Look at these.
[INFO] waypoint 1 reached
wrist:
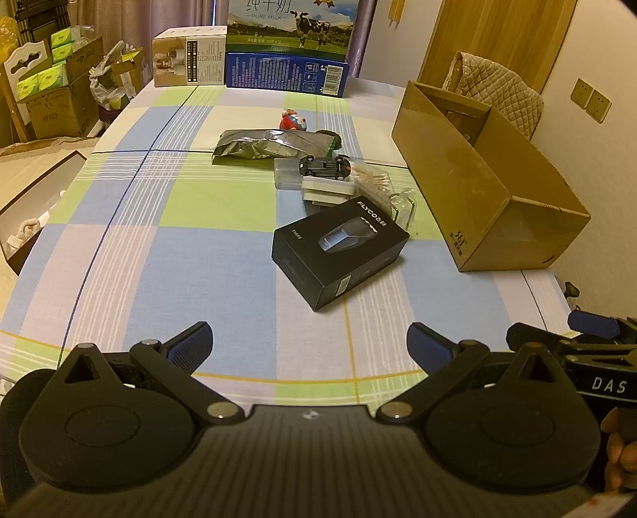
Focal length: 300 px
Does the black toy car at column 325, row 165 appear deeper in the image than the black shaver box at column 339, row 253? Yes.
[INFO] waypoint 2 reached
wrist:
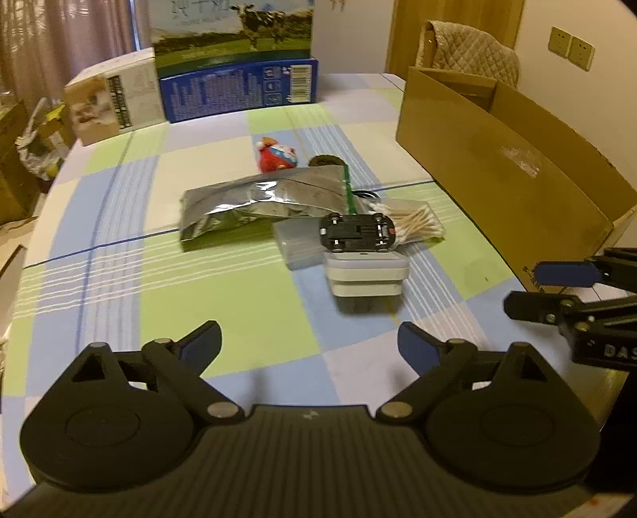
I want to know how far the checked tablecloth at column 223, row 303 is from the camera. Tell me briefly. Approximately 9.7 inches.
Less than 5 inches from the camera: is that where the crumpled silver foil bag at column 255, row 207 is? No.
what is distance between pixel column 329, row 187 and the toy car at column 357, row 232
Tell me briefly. Around 2.5 inches.
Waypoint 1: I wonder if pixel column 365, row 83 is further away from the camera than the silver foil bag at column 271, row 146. Yes.
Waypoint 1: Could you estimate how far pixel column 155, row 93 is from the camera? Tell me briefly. About 21.2 inches from the camera.
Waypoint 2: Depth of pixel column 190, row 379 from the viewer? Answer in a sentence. It's 2.8 inches away.
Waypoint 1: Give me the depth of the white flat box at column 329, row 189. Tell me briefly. 13.2 inches, roughly.
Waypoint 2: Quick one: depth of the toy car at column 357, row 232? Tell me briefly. 9.7 inches.
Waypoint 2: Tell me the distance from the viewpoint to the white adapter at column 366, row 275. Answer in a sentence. It's roughly 8.3 inches from the lens.
